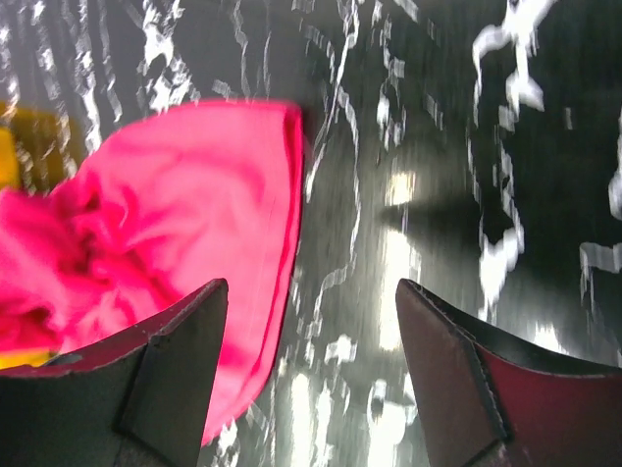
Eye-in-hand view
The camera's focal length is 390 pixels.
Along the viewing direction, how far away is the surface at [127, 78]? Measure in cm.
28.0
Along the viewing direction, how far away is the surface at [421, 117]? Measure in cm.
16.6
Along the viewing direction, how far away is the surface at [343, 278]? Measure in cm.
20.8
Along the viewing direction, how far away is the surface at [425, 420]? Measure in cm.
11.3
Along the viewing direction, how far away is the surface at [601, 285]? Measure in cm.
14.1
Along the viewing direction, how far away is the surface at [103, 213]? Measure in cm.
30.6
